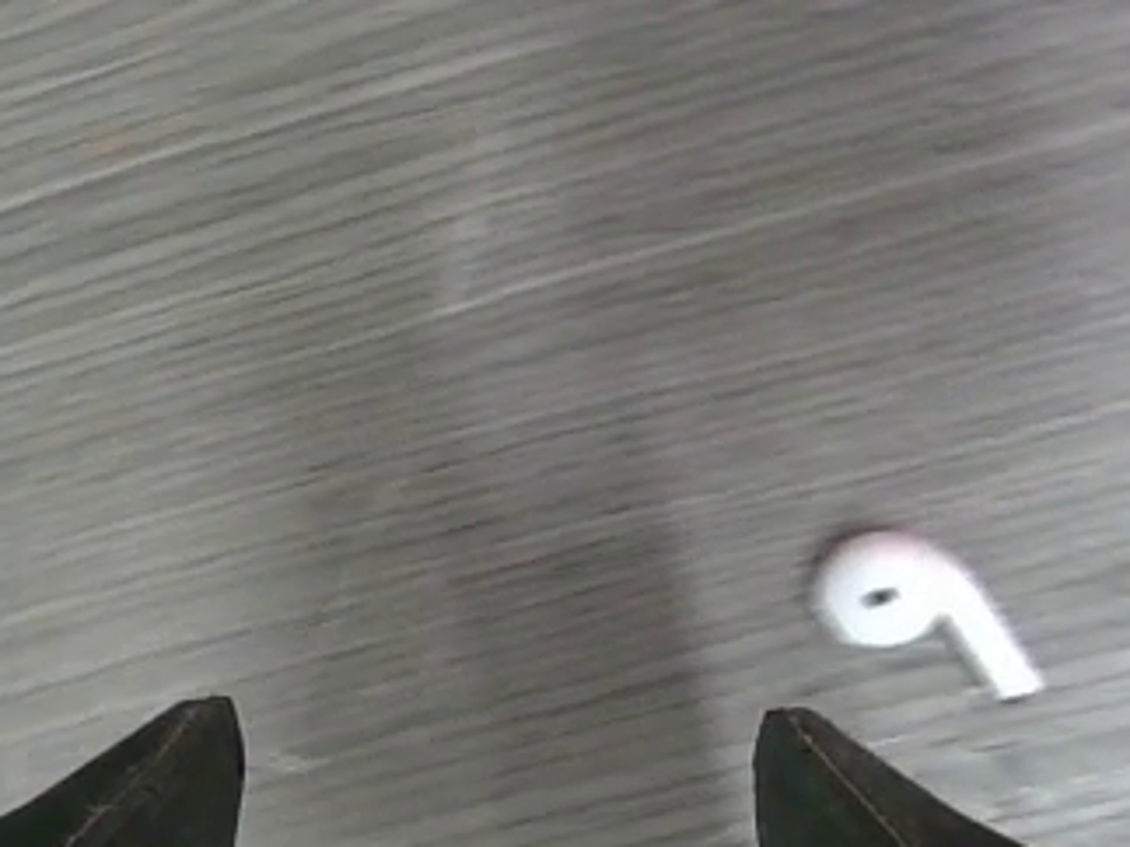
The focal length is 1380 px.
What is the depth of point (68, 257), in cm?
19.8
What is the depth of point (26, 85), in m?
0.198
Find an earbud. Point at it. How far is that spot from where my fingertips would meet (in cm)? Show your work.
Where the fingertips would meet: at (492, 737), depth ≈ 14.9 cm
Earbud: at (886, 589), depth ≈ 19.0 cm
Forward = object depth − fingertip depth = 19.0 − 14.9 = 4.1 cm
Right of the fingertips ≈ 5.4 cm
Down from the fingertips ≈ -1.5 cm
Distance = √(forward² + right² + down²) = √(4.1² + 5.4² + (-1.5)²) = 6.9 cm
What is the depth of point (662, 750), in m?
0.195
